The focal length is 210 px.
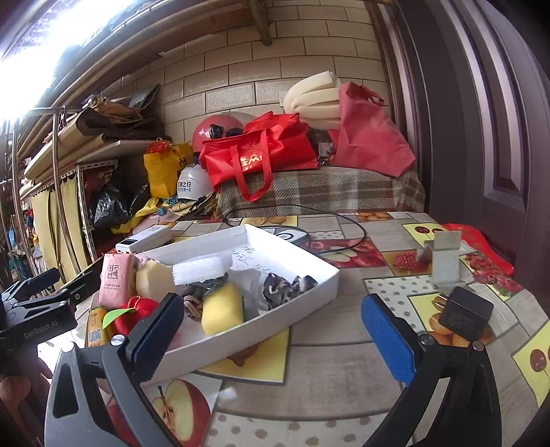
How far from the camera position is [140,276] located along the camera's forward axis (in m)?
0.23

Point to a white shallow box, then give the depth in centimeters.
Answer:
[309,285], 23.1 centimeters

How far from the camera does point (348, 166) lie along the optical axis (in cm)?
65.5

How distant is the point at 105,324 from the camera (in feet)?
0.45

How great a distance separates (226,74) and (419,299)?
3.948 feet

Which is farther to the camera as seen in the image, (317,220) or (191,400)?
(317,220)

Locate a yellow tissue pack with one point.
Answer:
(95, 327)

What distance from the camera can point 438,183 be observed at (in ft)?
1.83

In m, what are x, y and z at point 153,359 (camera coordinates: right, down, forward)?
(-0.051, 0.054, 0.068)

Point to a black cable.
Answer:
(365,235)

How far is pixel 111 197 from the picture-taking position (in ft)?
2.65

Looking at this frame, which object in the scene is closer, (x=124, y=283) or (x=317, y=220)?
(x=124, y=283)

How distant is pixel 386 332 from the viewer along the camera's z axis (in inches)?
3.02

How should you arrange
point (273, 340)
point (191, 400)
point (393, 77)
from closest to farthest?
1. point (191, 400)
2. point (273, 340)
3. point (393, 77)

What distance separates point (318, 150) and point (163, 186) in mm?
685

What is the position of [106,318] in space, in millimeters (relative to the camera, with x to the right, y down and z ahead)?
(-158, 81, 143)

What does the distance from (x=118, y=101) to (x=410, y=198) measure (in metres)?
1.27

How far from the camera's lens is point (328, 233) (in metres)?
0.47

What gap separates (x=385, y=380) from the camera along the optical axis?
5.31 inches

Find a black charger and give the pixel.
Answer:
(466, 313)

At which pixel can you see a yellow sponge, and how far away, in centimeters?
[222,308], 20.5 centimeters

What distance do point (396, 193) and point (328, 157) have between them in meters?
0.31

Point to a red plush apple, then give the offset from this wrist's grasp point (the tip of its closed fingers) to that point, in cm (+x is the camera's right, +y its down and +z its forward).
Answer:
[138, 311], offset (-13.6, 4.2, 4.2)
